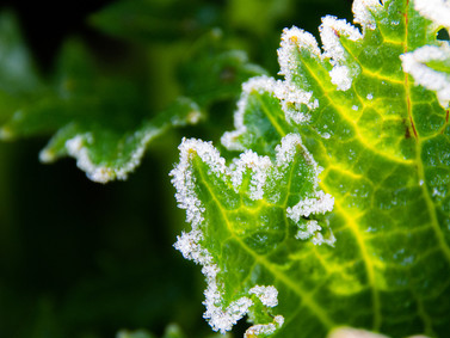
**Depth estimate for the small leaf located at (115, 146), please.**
210 millimeters

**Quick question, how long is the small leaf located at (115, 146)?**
29 millimeters

